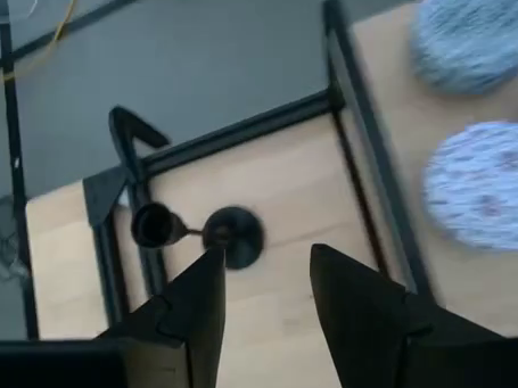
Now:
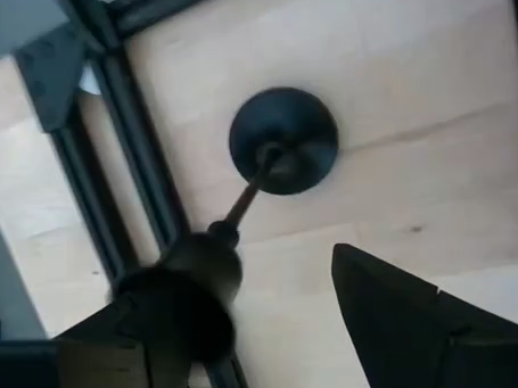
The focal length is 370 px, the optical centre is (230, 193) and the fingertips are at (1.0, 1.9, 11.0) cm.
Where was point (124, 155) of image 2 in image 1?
[136, 243]
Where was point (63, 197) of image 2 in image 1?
[88, 272]
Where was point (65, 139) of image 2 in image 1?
[101, 231]
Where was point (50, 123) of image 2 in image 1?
[95, 221]
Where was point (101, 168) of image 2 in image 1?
[119, 252]
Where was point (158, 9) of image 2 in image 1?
[171, 162]
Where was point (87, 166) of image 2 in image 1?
[111, 249]
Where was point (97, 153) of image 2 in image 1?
[119, 243]
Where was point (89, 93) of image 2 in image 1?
[121, 206]
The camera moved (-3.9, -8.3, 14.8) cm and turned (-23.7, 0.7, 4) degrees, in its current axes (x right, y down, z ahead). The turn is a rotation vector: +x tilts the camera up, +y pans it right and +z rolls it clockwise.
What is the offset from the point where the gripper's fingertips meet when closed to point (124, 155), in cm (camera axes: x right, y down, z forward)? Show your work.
In image 1: (136, 243)
Lens distortion: small
With the camera's turn undone = (136, 243) rotated by (23.7, -0.7, -4) degrees = (127, 94)
Parallax in y = 94 - 155 = -61 px
Pixels from centre = 94 - 193 = -99 px
Depth = (focal length * move down - pixels from centre * move ahead) / parallax = (370 * (-8.3) - (-99) * 14.8) / (-61) = (-3071 - (-1465.2)) / (-61) = -1605.8 / (-61) = 26.3 cm
Right of the camera = (x - centre x) * depth / focal length = (124 - 230) * 26.3 / 370 = -7.5 cm
Down from the camera = (y - centre y) * depth / focal length = (155 - 193) * 26.3 / 370 = -2.7 cm
Offset = (right, down, depth) - fingertips = (-7.5, -2.7, 26.3) - (1.0, 1.9, 11.0) = (-8.5, -4.6, 15.3) cm
Would the fingertips close on that exact spot? no
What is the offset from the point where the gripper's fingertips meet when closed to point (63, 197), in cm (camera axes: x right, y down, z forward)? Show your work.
In image 1: (88, 272)
Lens distortion: small
With the camera's turn undone = (88, 272) rotated by (23.7, -0.7, -4) degrees = (84, 127)
Parallax in y = 127 - 197 = -70 px
Pixels from centre = 127 - 193 = -66 px
Depth = (focal length * move down - pixels from centre * move ahead) / parallax = (370 * (-8.3) - (-66) * 14.8) / (-70) = (-3071 - (-976.8)) / (-70) = -2094.2 / (-70) = 29.9 cm
Right of the camera = (x - centre x) * depth / focal length = (63 - 230) * 29.9 / 370 = -13.5 cm
Down from the camera = (y - centre y) * depth / focal length = (197 - 193) * 29.9 / 370 = 0.3 cm
Offset = (right, down, depth) - fingertips = (-13.5, 0.3, 29.9) - (1.0, 1.9, 11.0) = (-14.5, -1.6, 18.9) cm
Would the fingertips close on that exact spot? no
